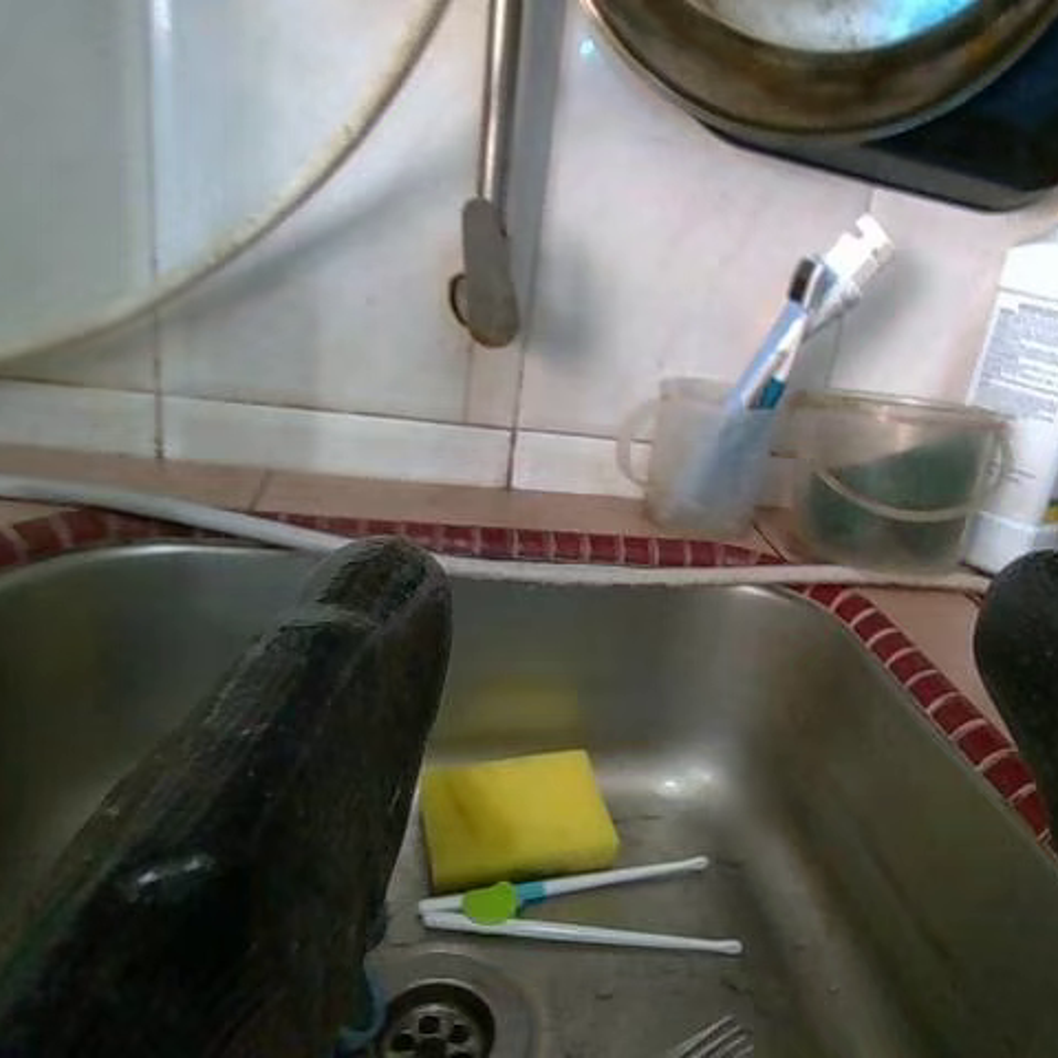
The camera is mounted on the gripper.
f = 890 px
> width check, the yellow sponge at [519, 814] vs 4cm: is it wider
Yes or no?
Yes.
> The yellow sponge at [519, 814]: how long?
I'd put the yellow sponge at [519, 814] at 9.5cm.
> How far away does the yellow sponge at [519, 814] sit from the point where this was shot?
45.8cm from the camera.
